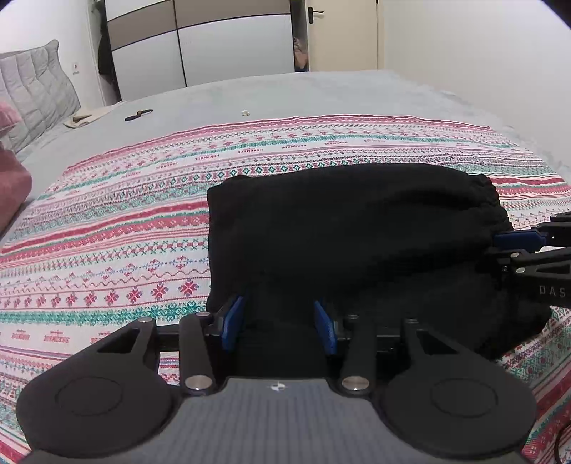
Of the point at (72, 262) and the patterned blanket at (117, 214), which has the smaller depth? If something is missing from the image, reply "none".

The point at (72, 262)

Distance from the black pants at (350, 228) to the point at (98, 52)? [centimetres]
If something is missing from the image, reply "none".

246.6cm

